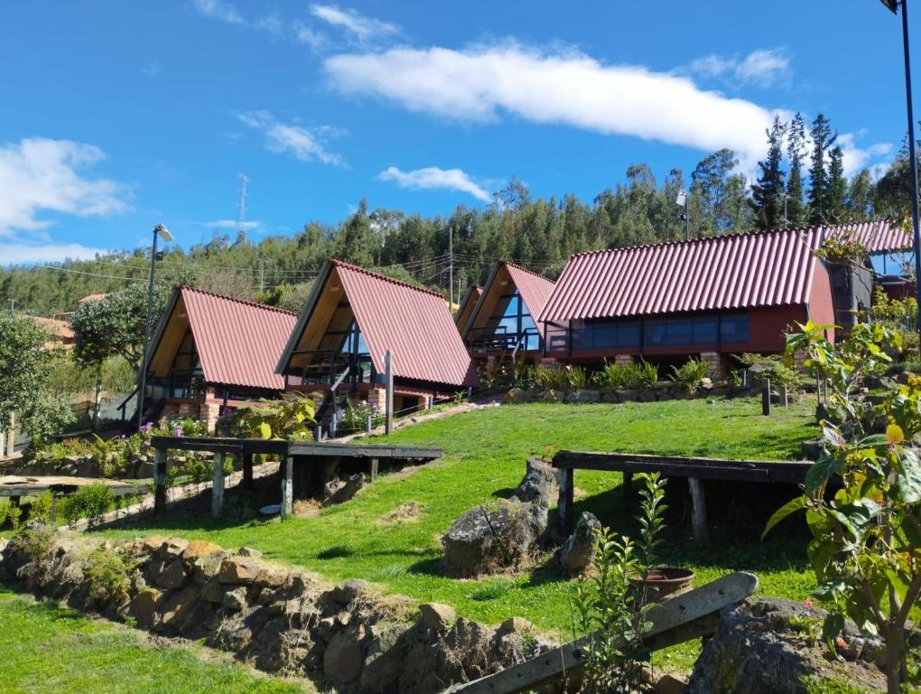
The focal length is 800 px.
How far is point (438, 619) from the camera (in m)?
7.207
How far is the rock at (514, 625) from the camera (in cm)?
664.8
